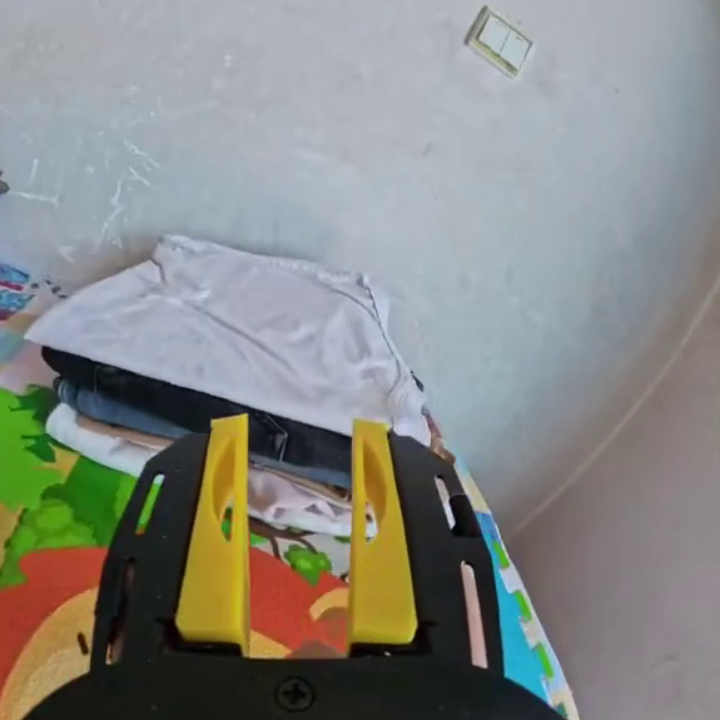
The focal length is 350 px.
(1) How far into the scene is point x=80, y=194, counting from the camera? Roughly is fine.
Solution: Somewhere near 536 mm.
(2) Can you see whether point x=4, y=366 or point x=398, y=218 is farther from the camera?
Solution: Probably point x=398, y=218.
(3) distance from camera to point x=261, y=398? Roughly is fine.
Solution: Close to 330 mm.
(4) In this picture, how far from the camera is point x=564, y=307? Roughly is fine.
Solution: Its depth is about 976 mm.
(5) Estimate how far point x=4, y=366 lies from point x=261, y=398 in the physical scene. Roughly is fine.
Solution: They're about 436 mm apart.
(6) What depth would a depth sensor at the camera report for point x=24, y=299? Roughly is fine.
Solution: It's 510 mm away.
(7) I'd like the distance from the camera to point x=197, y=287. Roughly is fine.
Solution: Roughly 481 mm.
